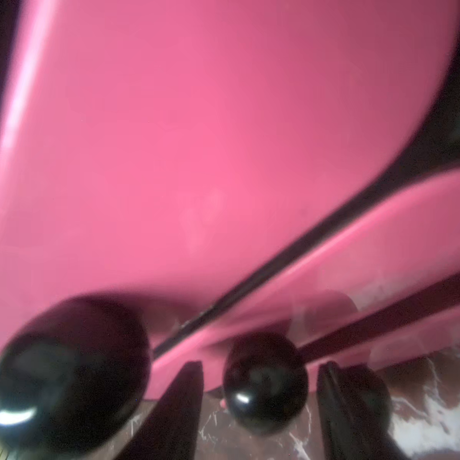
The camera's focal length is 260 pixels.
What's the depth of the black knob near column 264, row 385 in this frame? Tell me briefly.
The camera is 8 centimeters from the black knob near column 264, row 385.
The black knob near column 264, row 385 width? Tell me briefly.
About 3 centimeters across.
